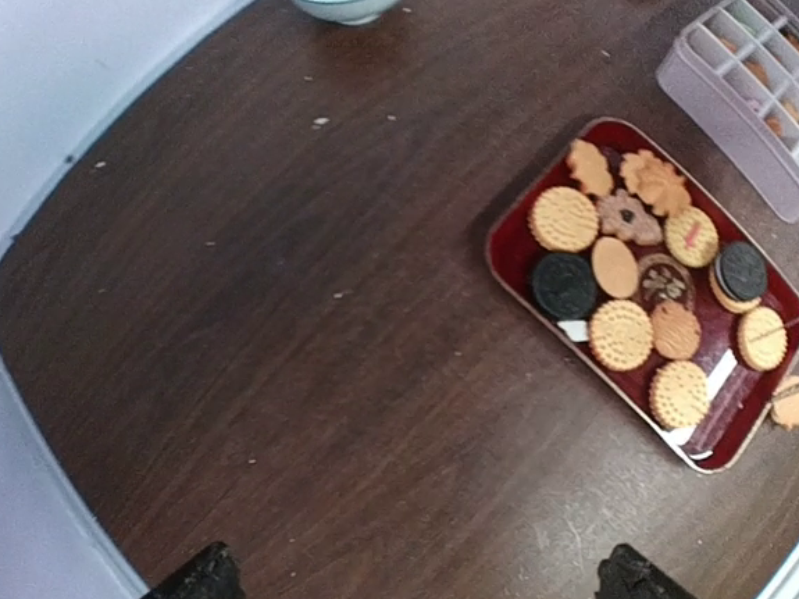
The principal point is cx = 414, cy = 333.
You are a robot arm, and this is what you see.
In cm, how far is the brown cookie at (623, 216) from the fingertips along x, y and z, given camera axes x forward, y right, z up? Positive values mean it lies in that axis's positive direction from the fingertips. (21.0, 14.7, 13.6)
